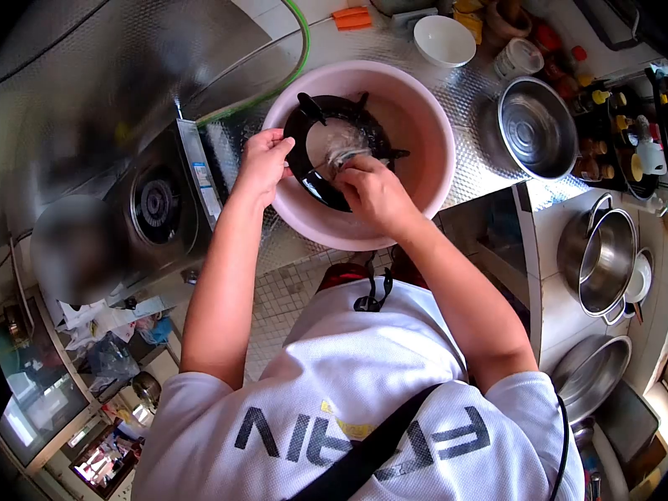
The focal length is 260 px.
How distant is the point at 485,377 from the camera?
25.7cm

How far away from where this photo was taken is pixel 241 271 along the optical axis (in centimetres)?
31.8

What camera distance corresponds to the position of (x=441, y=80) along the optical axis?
429 millimetres

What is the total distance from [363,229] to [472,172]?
10.62 inches

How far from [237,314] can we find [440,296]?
269mm

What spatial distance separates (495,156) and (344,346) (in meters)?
0.49

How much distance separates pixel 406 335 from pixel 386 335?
1.06 inches

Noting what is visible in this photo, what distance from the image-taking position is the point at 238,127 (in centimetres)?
53.2

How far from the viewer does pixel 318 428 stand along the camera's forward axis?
0.17m

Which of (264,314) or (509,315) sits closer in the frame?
(509,315)

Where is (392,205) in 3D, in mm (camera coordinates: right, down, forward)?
(75, -58, 321)

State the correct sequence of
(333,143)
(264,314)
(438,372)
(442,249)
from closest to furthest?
1. (438,372)
2. (442,249)
3. (333,143)
4. (264,314)

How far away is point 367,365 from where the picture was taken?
24.9 cm

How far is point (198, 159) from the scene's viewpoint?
50.9cm

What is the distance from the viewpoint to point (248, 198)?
306mm

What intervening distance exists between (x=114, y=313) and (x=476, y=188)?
146.1 cm

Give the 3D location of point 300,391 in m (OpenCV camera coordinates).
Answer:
(-0.030, 0.128, 0.206)

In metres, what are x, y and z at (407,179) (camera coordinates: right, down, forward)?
(0.148, -0.144, 0.495)

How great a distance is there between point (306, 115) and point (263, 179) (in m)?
0.16

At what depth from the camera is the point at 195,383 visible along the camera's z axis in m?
0.24

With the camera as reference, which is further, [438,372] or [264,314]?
[264,314]

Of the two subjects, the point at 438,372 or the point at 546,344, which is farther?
the point at 546,344

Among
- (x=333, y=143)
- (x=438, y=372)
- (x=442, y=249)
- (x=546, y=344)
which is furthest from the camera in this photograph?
(x=546, y=344)
